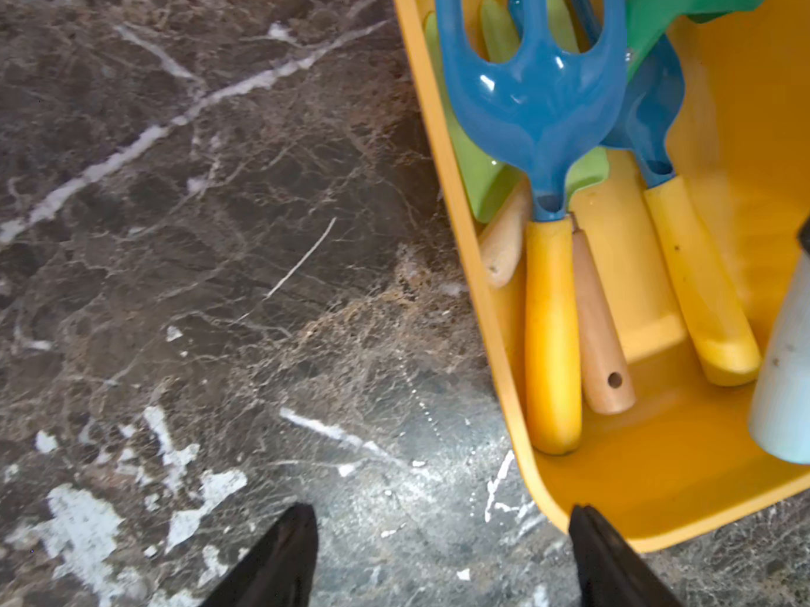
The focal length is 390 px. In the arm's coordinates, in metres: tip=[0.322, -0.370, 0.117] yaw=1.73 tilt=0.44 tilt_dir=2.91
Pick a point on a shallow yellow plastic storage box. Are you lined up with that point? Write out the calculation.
Shallow yellow plastic storage box: at (670, 467)
Where the gripper would land: (404, 399)
Offset right in the picture: about 0.108 m
Offset up in the picture: about -0.019 m
Picture right, in the arm's axes = (cos(yaw), sin(yaw)) = (cos(1.73), sin(1.73)) = (-0.159, 0.987)
Picture up, in the arm's axes = (-sin(yaw), cos(yaw)) = (-0.987, -0.159)
Move = offset right * picture right + offset up * picture up = 0.108 * (-0.159, 0.987) + (-0.019) * (-0.987, -0.159) = (0.002, 0.110) m
New position = tip + move = (0.322, -0.370) + (0.002, 0.110) = (0.324, -0.260) m
Distance to move = sqrt(0.002^2 + 0.110^2) = 0.110 m
Lined up (within 0.02 m)? 0.110 >= 0.02, so no
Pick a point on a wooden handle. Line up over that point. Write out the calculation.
Wooden handle: at (607, 384)
Where the gripper would land: (404, 399)
Offset right in the picture: about 0.088 m
Offset up in the picture: about 0.011 m
Picture right, in the arm's axes = (cos(yaw), sin(yaw)) = (cos(1.73), sin(1.73)) = (-0.159, 0.987)
Picture up, in the arm's axes = (-sin(yaw), cos(yaw)) = (-0.987, -0.159)
Move = offset right * picture right + offset up * picture up = 0.088 * (-0.159, 0.987) + 0.011 * (-0.987, -0.159) = (-0.025, 0.085) m
New position = tip + move = (0.322, -0.370) + (-0.025, 0.085) = (0.297, -0.285) m
Distance to move = sqrt((-0.025)^2 + 0.085^2) = 0.089 m
Lined up before the move (within 0.02 m)? 0.089 >= 0.02, so no
